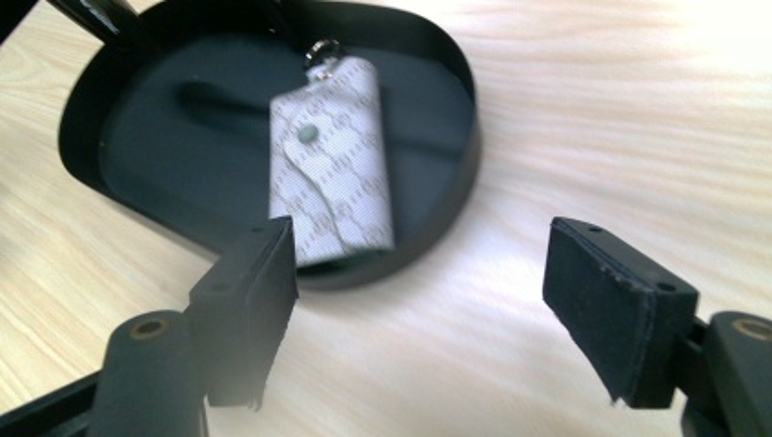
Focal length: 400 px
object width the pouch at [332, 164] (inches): 2.4
